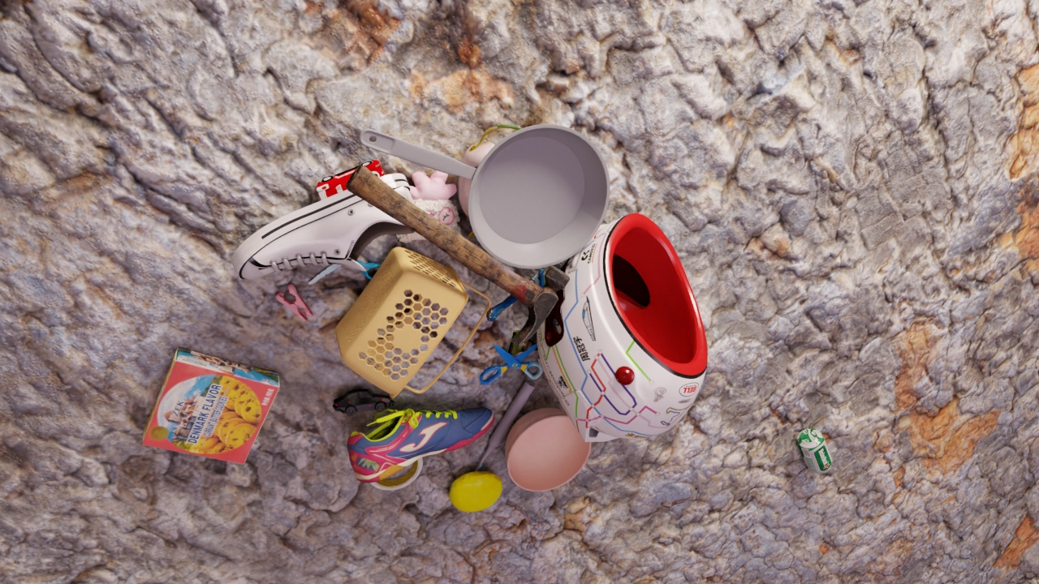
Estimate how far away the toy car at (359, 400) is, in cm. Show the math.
Opposite edges: (333, 407), (392, 399)
Actual size ~ 9.2 cm
Size in pixels = sqrt((392 - 333)**2 + (407 - 399)**2) = 60 px
Focal length ~ 740 px
Depth = focal length * actual size / size in pixels = 740 * 9.2 / 60 = 113.5 cm
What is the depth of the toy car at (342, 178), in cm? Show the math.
Opposite edges: (316, 191), (381, 166)
Actual size ~ 9.2 cm
Size in pixels = sqrt((381 - 316)**2 + (191 - 166)**2) = 70 px
Depth = focal length * actual size / size in pixels = 740 * 9.2 / 70 = 97.3 cm
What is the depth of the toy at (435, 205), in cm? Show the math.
Opposite edges: (419, 171), (419, 240)
Actual size ~ 9.7 cm
Size in pixels = 240 - 171 = 69 px
Depth = focal length * actual size / size in pixels = 740 * 9.7 / 69 = 104.0 cm
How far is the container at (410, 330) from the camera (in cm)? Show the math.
Opposite edges: (449, 265), (367, 381)
Actual size ~ 20.1 cm
Size in pixels = sqrt((449 - 367)**2 + (381 - 265)**2) = 142 px
Depth = focal length * actual size / size in pixels = 740 * 20.1 / 142 = 104.7 cm
